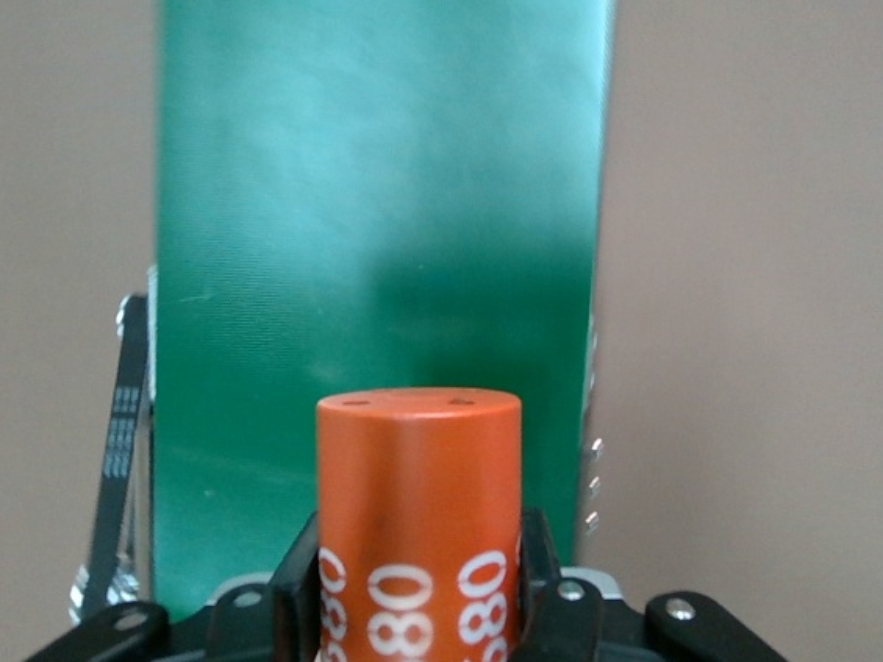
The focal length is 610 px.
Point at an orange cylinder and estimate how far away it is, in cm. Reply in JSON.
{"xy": [418, 511], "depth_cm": 11.5}
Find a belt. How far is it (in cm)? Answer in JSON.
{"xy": [121, 439], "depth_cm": 22.4}
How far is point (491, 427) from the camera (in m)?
0.121
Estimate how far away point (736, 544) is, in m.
0.260
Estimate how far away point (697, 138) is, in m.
0.265
